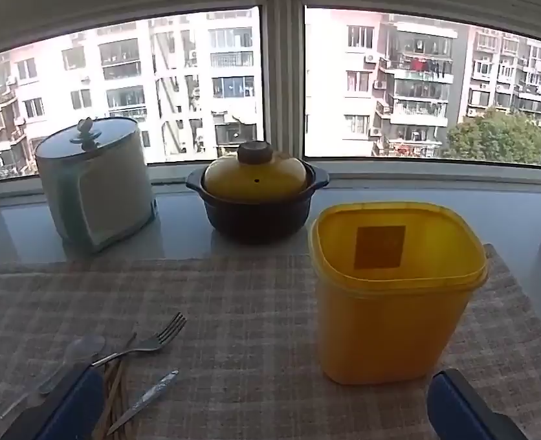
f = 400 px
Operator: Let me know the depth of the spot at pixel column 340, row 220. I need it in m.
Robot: Somewhere near 0.363 m.
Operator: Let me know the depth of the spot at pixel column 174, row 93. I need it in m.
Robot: Somewhere near 0.670 m.
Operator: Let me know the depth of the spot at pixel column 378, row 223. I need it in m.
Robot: Somewhere near 0.370 m.
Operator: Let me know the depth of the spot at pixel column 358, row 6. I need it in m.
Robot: Somewhere near 0.567 m.
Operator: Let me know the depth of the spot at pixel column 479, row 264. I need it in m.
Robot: Somewhere near 0.292 m.
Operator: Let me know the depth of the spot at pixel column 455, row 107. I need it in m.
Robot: Somewhere near 0.684 m.
